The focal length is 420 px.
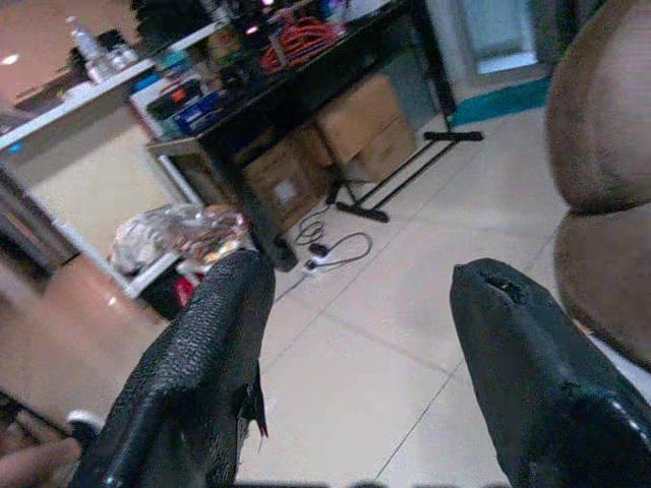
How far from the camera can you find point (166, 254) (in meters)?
1.844

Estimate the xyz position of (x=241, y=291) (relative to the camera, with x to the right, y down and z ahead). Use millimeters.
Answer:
(-17, 9, 77)

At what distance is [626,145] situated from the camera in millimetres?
700

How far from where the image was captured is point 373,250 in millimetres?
1645

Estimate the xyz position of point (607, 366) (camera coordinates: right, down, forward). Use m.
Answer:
(0.042, 0.019, 0.063)

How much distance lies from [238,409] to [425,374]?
1.124 m

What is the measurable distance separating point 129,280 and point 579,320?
5.596ft

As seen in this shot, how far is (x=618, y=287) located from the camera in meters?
0.629

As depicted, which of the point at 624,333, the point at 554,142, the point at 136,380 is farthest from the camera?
the point at 554,142

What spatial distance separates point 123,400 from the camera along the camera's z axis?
61mm

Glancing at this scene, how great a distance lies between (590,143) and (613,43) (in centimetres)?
16.8

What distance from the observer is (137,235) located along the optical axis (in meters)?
1.818

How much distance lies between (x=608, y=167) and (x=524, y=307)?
0.784 meters

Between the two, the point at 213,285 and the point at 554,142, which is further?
the point at 554,142

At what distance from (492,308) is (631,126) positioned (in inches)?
31.35

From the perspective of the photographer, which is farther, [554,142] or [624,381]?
[554,142]

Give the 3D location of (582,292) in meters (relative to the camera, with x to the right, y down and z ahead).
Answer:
(0.403, 0.079, 0.674)

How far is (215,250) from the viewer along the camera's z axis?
63.80 inches

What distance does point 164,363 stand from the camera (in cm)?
6.2

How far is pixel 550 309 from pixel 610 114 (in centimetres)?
78.2

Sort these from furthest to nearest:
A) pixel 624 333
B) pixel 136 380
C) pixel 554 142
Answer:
pixel 554 142
pixel 624 333
pixel 136 380

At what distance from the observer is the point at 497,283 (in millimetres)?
85
